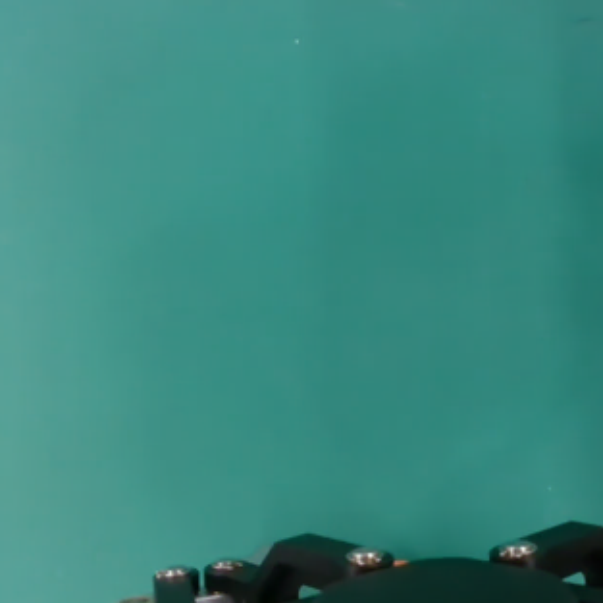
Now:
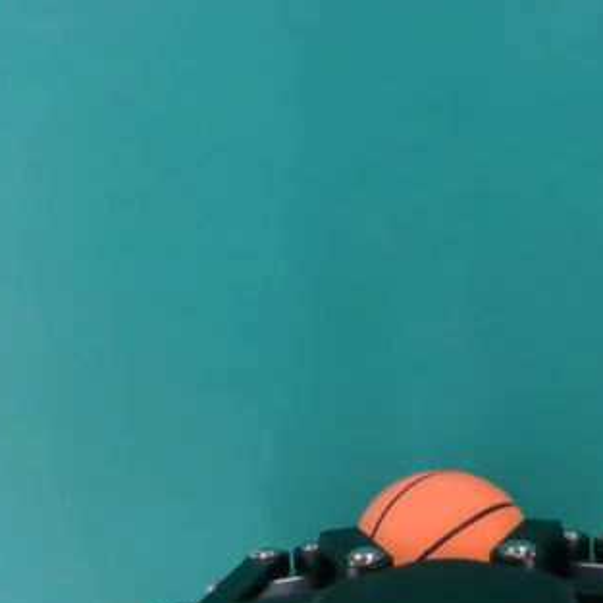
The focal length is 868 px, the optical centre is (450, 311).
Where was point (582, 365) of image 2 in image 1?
[504, 482]
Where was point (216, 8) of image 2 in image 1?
[247, 150]
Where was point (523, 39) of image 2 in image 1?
[495, 215]
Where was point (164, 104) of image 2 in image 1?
[195, 226]
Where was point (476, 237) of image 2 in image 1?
[435, 371]
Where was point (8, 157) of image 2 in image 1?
[60, 250]
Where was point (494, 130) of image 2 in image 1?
[462, 286]
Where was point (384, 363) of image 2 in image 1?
[349, 460]
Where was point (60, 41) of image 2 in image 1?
[112, 158]
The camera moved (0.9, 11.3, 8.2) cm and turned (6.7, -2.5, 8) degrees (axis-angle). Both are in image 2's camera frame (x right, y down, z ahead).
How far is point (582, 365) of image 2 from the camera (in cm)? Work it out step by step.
Match in image 1: (504, 482)
Lens distortion: small
Corrected for the turn = (504, 482) rotated by (-6.7, 2.5, -8) degrees = (576, 579)
Disparity in y = 579 - 365 = 214 px
Pixels from centre = 579 - 311 = 268 px
Depth = (focal length · move down - pixels from centre · move ahead) / disparity = (868 · 11.3 - 268 · 8.2) / 214 = (9808.4 - 2197.6) / 214 = 7610.8 / 214 = 35.6 cm
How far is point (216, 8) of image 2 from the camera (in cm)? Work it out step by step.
Match in image 1: (247, 150)
Lens distortion: small
Corrected for the turn = (247, 150) rotated by (-6.7, 2.5, -8) degrees = (276, 280)
Disparity in y = 280 - 8 = 272 px
Pixels from centre = 280 - 311 = -31 px
Depth = (focal length · move down - pixels from centre · move ahead) / disparity = (868 · 11.3 - (-31) · 8.2) / 272 = (9808.4 - (-254.2)) / 272 = 10062.6 / 272 = 37.0 cm
